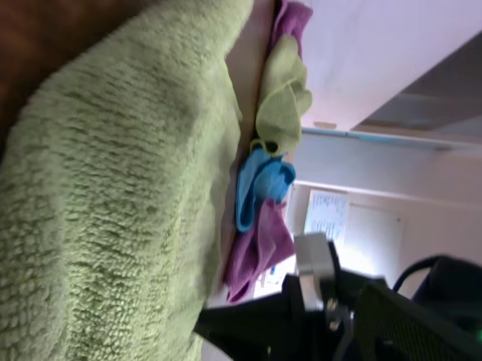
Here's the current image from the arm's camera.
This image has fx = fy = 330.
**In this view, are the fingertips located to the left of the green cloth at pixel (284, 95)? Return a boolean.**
true

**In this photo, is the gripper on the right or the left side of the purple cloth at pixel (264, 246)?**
left

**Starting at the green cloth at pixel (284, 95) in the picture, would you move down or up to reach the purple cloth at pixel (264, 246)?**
down

